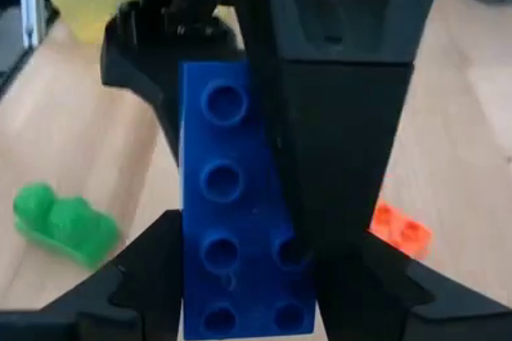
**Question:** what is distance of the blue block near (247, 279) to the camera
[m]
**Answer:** It's roughly 0.090 meters from the lens.

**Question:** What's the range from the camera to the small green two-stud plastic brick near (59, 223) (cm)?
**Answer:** 24.1 centimeters from the camera.

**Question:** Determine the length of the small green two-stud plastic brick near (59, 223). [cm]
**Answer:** It's 6.7 centimeters long.

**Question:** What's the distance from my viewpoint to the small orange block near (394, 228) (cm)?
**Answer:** Depth: 21.1 centimeters.

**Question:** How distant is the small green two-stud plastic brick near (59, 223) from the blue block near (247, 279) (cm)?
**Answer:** approx 17.7 centimeters

